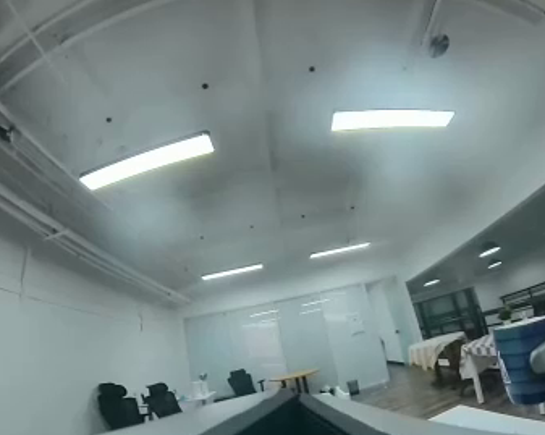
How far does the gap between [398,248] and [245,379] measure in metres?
5.009

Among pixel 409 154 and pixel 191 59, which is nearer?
pixel 191 59

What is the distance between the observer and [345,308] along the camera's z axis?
536.2 centimetres

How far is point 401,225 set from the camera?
18.725ft

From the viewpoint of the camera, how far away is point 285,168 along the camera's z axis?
3.919m

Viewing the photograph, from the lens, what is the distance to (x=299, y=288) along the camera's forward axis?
5.718 m

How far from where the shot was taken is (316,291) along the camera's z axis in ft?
18.467

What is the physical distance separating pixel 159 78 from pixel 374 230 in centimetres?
548.7

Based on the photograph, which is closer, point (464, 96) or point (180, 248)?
point (464, 96)

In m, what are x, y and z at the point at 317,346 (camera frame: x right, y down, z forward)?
(1.027, 2.948, 4.971)

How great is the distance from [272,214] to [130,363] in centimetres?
388.9

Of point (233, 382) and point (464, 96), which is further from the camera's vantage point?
point (233, 382)

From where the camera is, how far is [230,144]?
10.846 feet

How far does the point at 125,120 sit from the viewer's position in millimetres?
2579

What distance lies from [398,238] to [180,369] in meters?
6.345

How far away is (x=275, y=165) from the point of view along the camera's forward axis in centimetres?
383.3

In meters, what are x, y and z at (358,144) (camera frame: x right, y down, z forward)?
(1.274, -1.141, 3.617)
